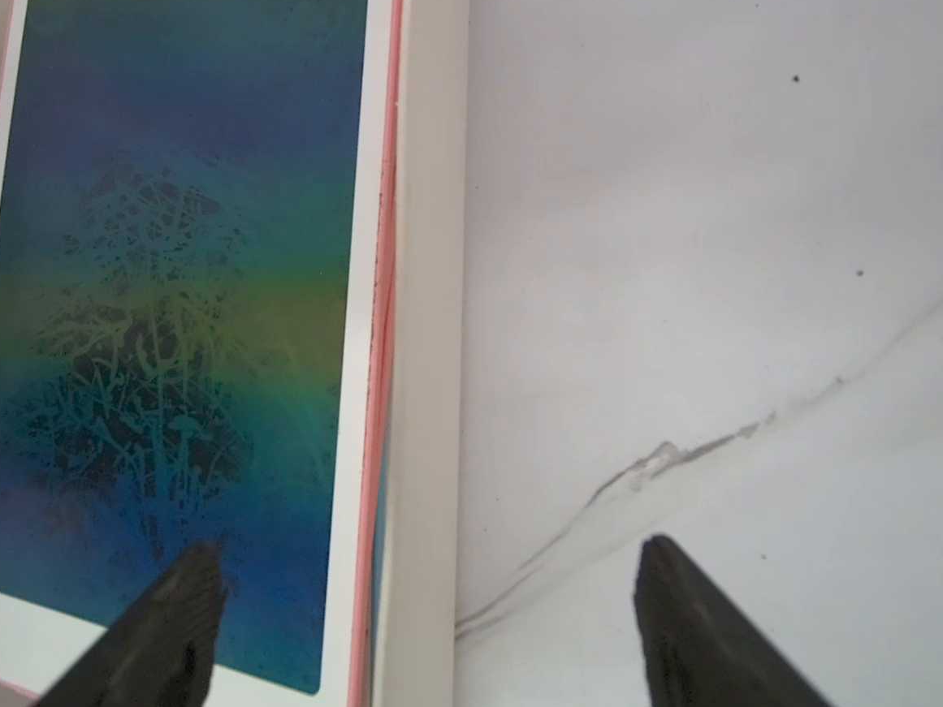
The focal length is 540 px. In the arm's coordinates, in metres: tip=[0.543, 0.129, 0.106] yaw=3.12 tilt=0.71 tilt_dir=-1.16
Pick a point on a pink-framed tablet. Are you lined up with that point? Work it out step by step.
Pink-framed tablet: pixel (175, 403)
Where the gripper would land if lowered straight down: (520, 489)
Gap right in the image ≈ -0.111 m
Gap up in the image ≈ 0.025 m
Image right, in the arm's axes = (cos(yaw), sin(yaw)) = (cos(3.12), sin(3.12)) = (-1.000, 0.022)
Image up, in the arm's axes = (-sin(yaw), cos(yaw)) = (-0.022, -1.000)
Move = gap right * image right + gap up * image up = -0.111 * (-1.000, 0.022) + 0.025 * (-0.022, -1.000) = (0.110, -0.027) m
New position = tip + move = (0.543, 0.129) + (0.110, -0.027) = (0.653, 0.102) m
Length of the move = sqrt(0.110^2 + (-0.027)^2) = 0.113 m
Lined up (within 0.02 m)? 0.113 >= 0.02, so no
